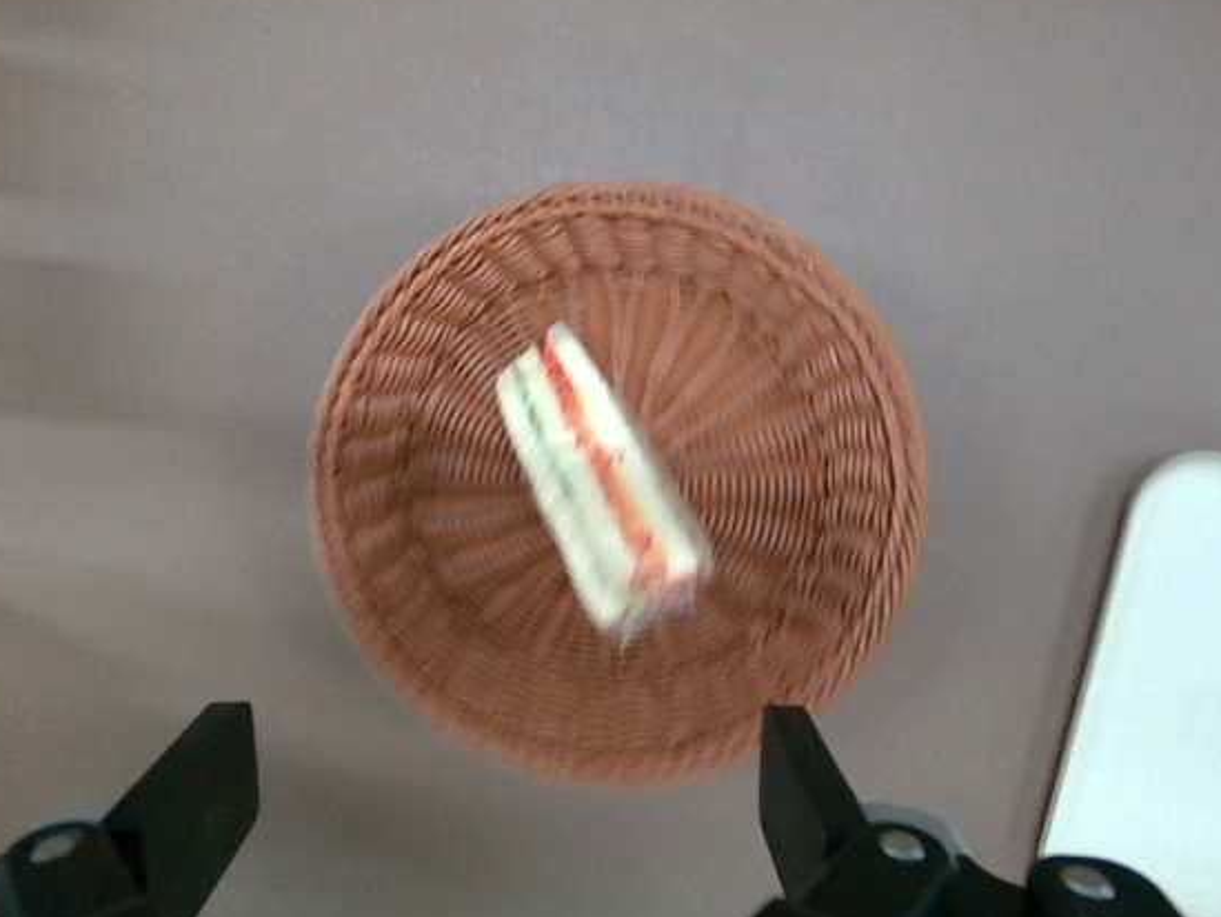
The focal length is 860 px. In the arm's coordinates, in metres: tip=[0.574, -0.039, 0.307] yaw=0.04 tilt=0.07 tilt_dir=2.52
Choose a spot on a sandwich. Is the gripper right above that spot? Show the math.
Sandwich: pixel (600, 480)
Going straight down, the gripper lands at: (575, 508)
Gap right in the picture ≈ 0.010 m
Gap up in the picture ≈ 0.012 m
Picture right, in the arm's axes = (cos(yaw), sin(yaw)) = (cos(0.04), sin(0.04)) = (0.999, 0.040)
Picture up, in the arm's axes = (-sin(yaw), cos(yaw)) = (-0.040, 0.999)
Move = gap right × picture right + gap up × picture up = 0.010 × (0.999, 0.040) + 0.012 × (-0.040, 0.999) = (0.010, 0.012) m
Goal = tip + move = (0.574, -0.039) + (0.010, 0.012) = (0.584, -0.027) m
Distance to move = √(0.010² + 0.012²) = 0.016 m
Lined up (within 0.02 m)? 0.016 < 0.02, so yes
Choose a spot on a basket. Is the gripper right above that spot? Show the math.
Basket: pixel (420, 567)
Going straight down, the gripper lands at: (575, 508)
Gap right in the picture ≈ -0.090 m
Gap up in the picture ≈ -0.049 m
Picture right, in the arm's axes = (cos(yaw), sin(yaw)) = (cos(0.04), sin(0.04)) = (0.999, 0.040)
Picture up, in the arm's axes = (-sin(yaw), cos(yaw)) = (-0.040, 0.999)
Move = gap right × picture right + gap up × picture up = -0.090 × (0.999, 0.040) + (-0.049) × (-0.040, 0.999) = (-0.088, -0.053) m
Goal = tip + move = (0.574, -0.039) + (-0.088, -0.053) = (0.486, -0.092) m
Distance to move = √((-0.088)² + (-0.053)²) = 0.103 m
Lined up (within 0.02 m)? 0.103 ≥ 0.02, so no
